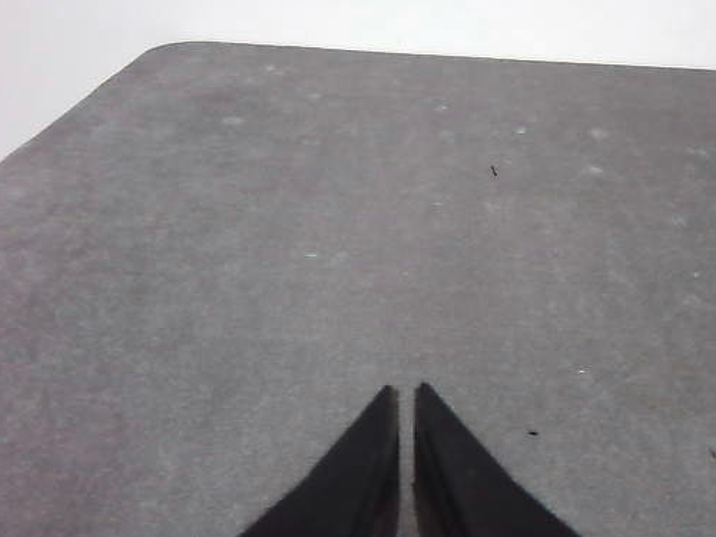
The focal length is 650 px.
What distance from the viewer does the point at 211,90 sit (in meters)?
0.600

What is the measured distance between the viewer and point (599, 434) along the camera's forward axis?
0.269m

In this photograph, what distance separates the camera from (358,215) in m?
0.417

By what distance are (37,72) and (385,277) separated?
574 millimetres

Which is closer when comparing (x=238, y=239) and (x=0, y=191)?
(x=238, y=239)

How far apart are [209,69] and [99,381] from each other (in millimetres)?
431

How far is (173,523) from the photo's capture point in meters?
0.239

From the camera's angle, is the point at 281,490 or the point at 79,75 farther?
the point at 79,75

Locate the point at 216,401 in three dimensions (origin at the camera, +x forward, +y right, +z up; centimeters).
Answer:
(28.7, -6.0, -5.7)

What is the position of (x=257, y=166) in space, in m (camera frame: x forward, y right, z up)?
(0.474, -0.073, 0.074)

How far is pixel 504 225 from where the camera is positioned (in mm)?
408

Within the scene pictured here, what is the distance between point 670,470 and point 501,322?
105 millimetres

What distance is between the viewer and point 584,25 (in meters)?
0.670

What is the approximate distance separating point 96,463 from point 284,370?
0.082 meters

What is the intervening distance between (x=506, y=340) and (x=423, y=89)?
1.186 feet

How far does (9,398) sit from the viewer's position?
29.0 centimetres

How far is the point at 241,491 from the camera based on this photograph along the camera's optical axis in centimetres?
24.9

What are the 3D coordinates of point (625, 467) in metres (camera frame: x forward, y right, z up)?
(0.255, 0.106, -0.079)

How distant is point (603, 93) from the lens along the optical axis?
611mm

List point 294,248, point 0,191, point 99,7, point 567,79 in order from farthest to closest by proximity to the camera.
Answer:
1. point 99,7
2. point 567,79
3. point 0,191
4. point 294,248

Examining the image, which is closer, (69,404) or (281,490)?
(281,490)

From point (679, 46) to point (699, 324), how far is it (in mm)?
469

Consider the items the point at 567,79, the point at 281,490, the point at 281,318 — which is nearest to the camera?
the point at 281,490
